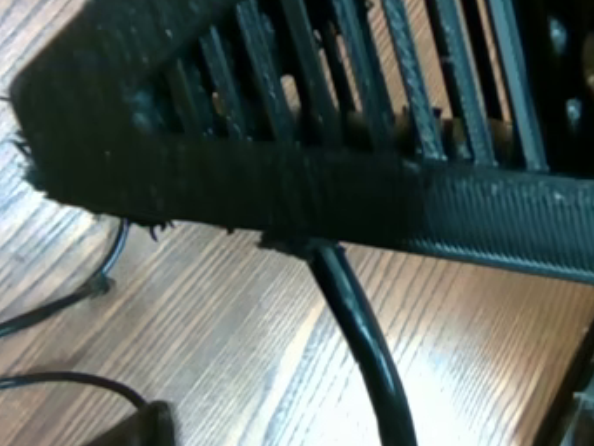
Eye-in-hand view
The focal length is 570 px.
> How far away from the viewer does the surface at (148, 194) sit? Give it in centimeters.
Approx. 6.5 cm
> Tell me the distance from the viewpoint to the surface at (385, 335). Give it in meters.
Approx. 0.360 m
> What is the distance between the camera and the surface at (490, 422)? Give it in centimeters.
Approx. 38.3 cm
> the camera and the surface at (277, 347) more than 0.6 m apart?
No
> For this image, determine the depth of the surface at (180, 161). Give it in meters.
Approx. 0.062 m
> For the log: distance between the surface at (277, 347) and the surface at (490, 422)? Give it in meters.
Approx. 0.168 m
